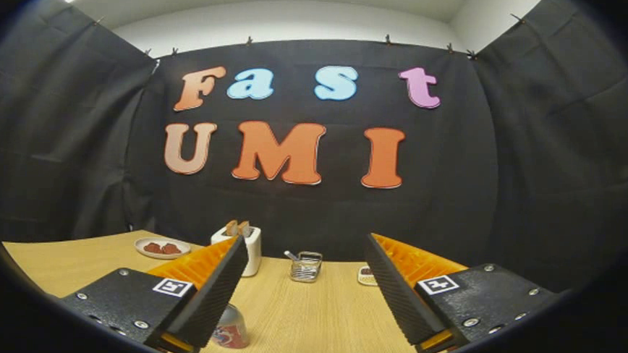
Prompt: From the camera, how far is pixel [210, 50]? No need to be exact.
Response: 1.06 meters.

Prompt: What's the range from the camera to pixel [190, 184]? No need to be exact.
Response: 1.02 meters.

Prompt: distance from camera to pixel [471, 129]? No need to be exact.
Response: 0.91 meters.

